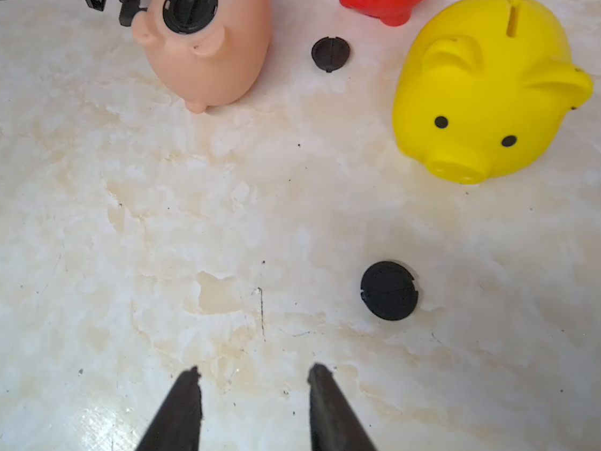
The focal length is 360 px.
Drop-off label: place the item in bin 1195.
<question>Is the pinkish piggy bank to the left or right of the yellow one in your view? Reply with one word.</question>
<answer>Left</answer>
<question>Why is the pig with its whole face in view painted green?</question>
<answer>It's yellow, not green.</answer>
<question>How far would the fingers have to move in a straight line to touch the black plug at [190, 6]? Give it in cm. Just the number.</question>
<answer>25</answer>
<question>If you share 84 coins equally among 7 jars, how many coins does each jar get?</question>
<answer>Each jar gets 12 coins.</answer>
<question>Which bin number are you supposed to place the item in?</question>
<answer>Bin 1195</answer>
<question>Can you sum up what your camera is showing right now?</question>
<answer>I see a pale, marbled surface with colourful piggy banks near the top, some round black plugs lying around, and dark gripper fingers at the bottom edge.</answer>
